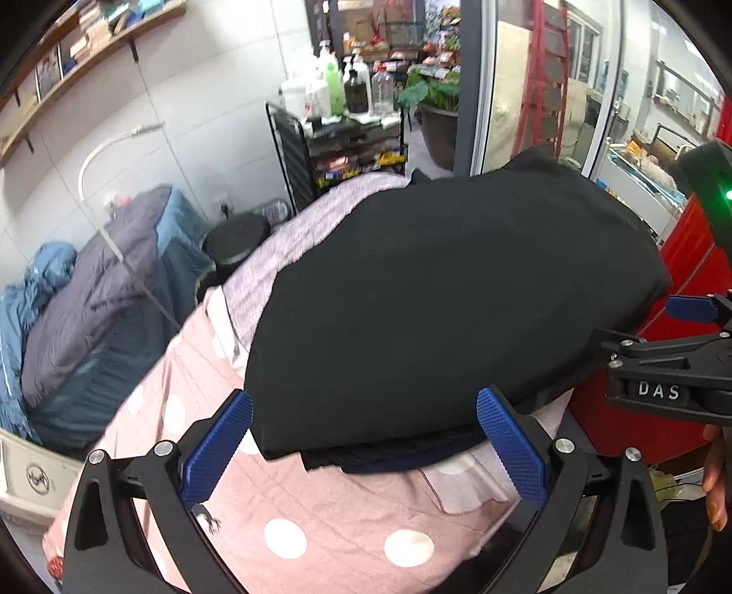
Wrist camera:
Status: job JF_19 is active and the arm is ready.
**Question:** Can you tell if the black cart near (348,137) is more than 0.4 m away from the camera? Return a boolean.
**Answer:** true

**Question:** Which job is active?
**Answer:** Job JF_19

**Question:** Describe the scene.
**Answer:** A large piece of black fabric lies folded on a surface covered with pink polka-dot cloth, with gripper jaws in the foreground. Behind it are a cart holding bottles, a potted plant and a glass door. Bedding in blue and dark grey is piled on the left, below a wall shelf.

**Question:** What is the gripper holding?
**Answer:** The gripper in the foreground is open and doesn't appear to be holding anything.

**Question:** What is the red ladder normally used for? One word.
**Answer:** Climbing

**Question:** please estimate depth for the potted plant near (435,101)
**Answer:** 1.535 m

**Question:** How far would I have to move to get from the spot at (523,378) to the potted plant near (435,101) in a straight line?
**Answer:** 2.053 m

